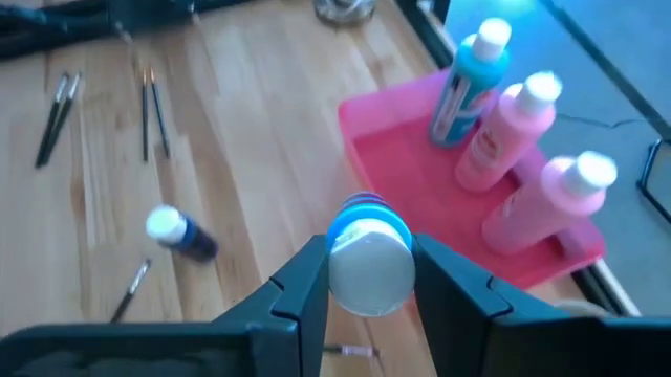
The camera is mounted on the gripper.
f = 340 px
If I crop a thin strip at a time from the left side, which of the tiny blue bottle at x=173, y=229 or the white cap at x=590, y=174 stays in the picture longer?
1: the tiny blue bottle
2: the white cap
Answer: 2
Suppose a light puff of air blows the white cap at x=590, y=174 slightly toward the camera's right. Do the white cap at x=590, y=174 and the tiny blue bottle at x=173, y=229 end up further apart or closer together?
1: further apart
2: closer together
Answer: 1
